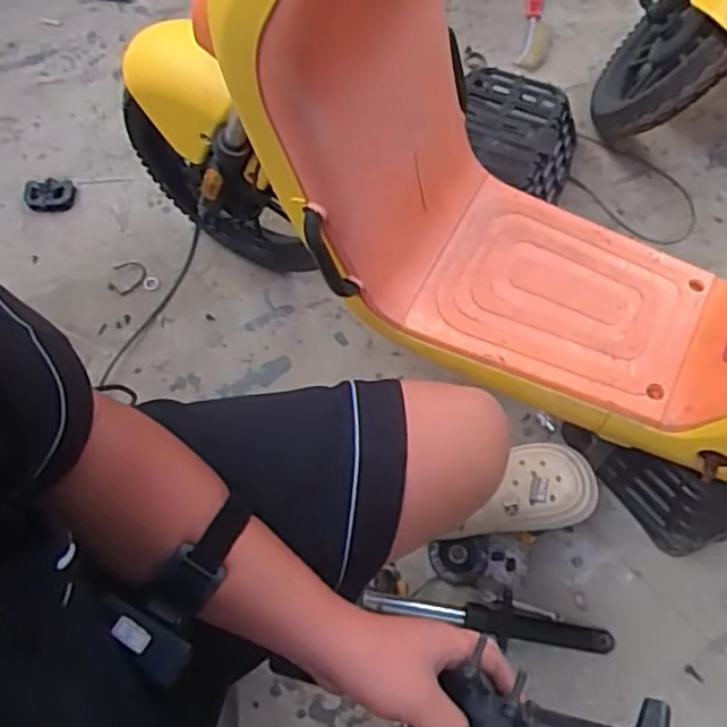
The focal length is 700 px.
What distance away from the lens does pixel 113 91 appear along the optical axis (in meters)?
1.363

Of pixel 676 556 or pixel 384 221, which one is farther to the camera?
pixel 676 556

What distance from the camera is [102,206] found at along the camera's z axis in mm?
1267

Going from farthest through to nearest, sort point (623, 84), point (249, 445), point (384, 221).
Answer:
point (623, 84), point (384, 221), point (249, 445)

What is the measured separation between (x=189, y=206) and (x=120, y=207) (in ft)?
0.601

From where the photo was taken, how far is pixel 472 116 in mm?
1247

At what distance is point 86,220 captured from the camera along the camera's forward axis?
125.5 centimetres

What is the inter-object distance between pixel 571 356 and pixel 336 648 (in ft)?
1.746

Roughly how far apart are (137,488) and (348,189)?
40.0 cm

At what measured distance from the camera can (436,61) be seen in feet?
2.387

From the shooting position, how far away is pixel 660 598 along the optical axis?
1.038m

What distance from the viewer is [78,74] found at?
1379mm

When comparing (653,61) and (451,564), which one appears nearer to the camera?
(451,564)

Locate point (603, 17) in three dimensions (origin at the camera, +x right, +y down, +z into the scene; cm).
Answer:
(52.0, -75.1, 151.7)

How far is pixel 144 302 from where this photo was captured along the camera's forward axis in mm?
1194

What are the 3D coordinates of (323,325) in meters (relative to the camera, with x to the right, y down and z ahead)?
(-0.068, -0.064, 1.185)

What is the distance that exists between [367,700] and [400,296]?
0.532 m

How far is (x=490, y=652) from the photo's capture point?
484 millimetres

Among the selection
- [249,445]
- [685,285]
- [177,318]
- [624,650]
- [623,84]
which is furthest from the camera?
[623,84]

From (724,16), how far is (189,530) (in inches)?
44.80

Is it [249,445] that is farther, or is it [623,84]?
[623,84]

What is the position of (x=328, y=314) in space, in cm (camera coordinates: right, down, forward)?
(-5.9, -8.4, 119.1)

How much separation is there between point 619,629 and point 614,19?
1.251 m
